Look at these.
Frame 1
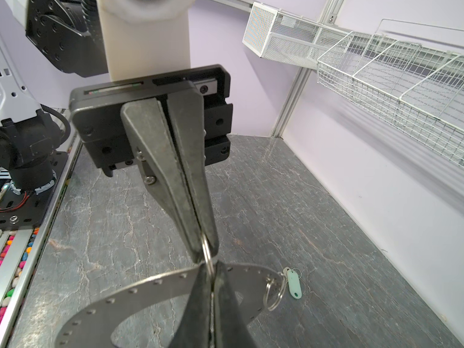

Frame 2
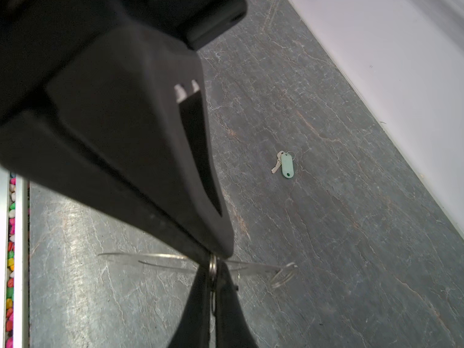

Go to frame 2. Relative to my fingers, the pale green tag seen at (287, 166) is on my right.
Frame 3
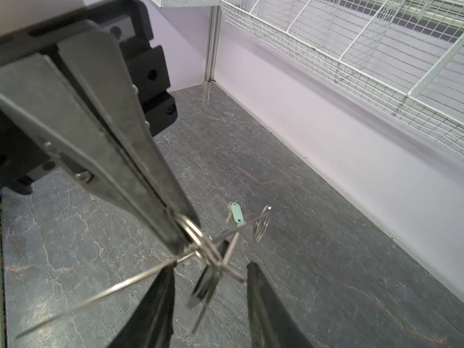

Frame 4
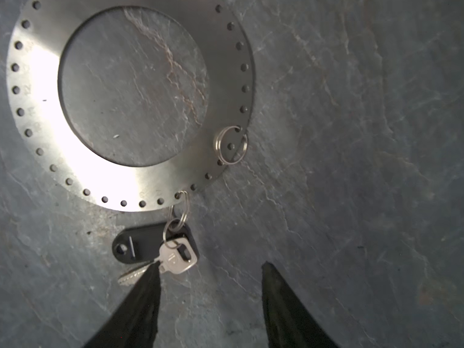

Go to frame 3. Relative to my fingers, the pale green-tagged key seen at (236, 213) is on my right.
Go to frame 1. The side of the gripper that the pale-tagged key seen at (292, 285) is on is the right.
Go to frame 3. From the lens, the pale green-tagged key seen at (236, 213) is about 478 millimetres away.
